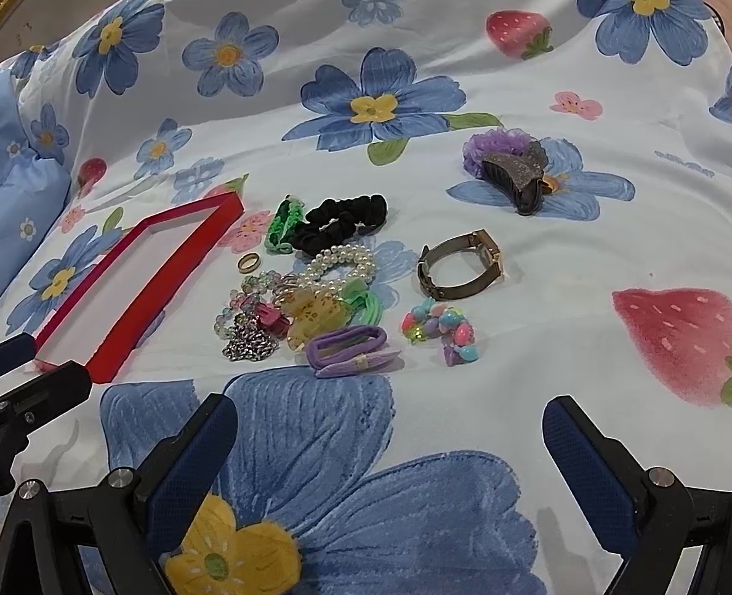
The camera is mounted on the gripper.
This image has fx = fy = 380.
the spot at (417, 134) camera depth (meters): 0.472
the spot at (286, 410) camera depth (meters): 0.182
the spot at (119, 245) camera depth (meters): 0.477
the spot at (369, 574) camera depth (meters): 0.129
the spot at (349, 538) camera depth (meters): 0.143
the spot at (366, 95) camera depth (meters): 0.564
